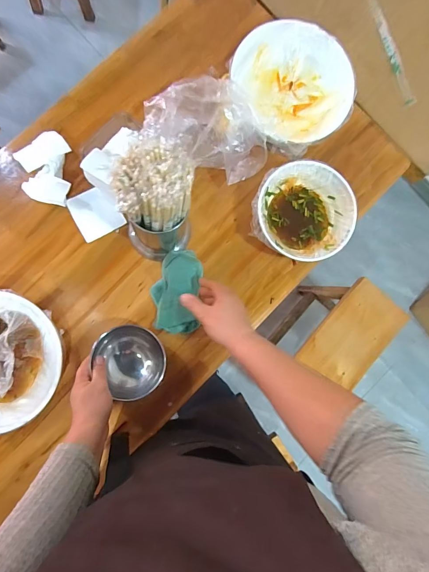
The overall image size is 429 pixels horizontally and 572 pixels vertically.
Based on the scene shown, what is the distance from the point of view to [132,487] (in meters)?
0.332

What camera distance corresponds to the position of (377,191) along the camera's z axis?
0.735 metres

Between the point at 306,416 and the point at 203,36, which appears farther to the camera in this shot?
the point at 203,36

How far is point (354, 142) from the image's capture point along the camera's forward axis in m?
0.738

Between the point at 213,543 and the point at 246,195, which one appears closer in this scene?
the point at 213,543

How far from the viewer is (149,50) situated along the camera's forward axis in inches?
27.22

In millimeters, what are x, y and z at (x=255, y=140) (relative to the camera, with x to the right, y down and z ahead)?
(74, -267, 628)

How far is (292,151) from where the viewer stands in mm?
683

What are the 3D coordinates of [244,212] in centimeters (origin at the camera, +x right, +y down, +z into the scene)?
(6.1, -14.9, 69.0)

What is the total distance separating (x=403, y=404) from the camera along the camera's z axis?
152.7 centimetres

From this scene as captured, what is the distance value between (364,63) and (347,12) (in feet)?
0.390

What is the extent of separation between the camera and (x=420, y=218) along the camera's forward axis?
1490mm

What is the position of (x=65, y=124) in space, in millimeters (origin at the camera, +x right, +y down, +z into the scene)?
(-290, -312, 644)

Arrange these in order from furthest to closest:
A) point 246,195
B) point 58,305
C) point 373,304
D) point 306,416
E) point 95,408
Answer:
point 373,304 → point 246,195 → point 58,305 → point 95,408 → point 306,416

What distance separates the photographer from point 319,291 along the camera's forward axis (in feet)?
4.149

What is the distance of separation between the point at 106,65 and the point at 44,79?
1040 millimetres

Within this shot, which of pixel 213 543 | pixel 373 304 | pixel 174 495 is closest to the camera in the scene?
pixel 213 543

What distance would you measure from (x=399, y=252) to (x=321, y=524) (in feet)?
4.893

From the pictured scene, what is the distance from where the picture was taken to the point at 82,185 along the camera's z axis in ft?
2.135

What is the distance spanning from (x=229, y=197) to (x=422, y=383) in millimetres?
1404

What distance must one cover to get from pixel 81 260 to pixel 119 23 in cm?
142.7

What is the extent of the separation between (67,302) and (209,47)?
60.8 centimetres

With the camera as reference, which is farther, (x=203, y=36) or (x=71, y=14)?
(x=71, y=14)
